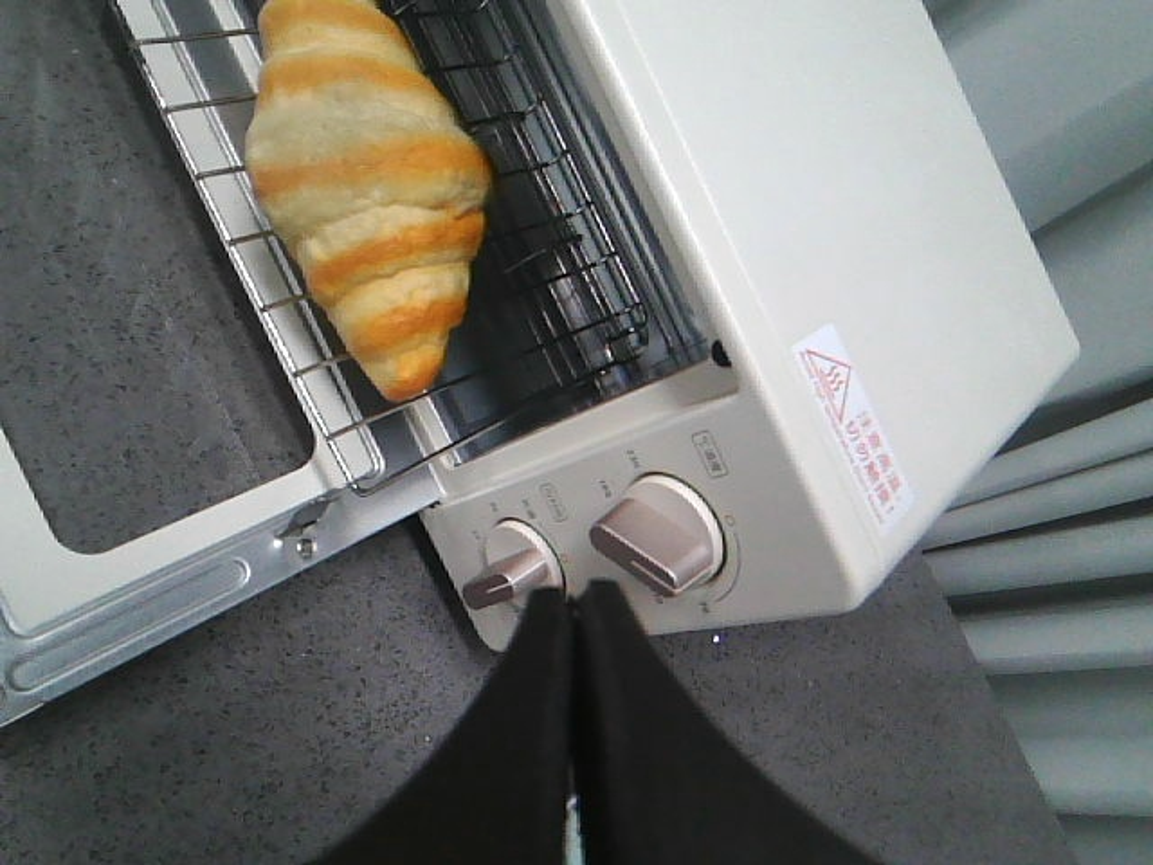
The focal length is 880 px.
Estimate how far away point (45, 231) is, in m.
0.315
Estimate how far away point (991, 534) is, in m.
0.603
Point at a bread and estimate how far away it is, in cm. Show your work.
Location: (370, 181)
Edge pixels: (282, 239), (457, 121)
Span in pixels = sqrt((457 - 282)^2 + (239 - 121)^2) = 211 px
True span: about 6.8 cm
Depth = focal length * true span / span in pixels = 880 * 6.8 / 211 = 28.4 cm
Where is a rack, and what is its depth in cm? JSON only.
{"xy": [579, 319], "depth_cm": 41.8}
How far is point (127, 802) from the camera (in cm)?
28.5
